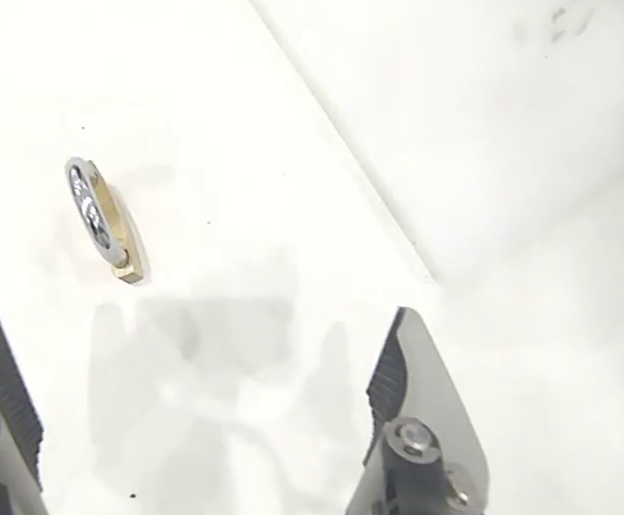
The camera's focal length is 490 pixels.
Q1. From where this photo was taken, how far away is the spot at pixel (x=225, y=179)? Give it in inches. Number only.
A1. 8.2

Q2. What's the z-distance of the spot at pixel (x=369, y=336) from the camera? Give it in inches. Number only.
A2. 8.5

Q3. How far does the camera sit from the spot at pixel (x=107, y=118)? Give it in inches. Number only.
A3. 7.9

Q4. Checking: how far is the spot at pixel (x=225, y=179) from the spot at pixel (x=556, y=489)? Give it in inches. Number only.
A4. 8.0

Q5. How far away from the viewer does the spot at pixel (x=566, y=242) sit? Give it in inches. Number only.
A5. 9.5

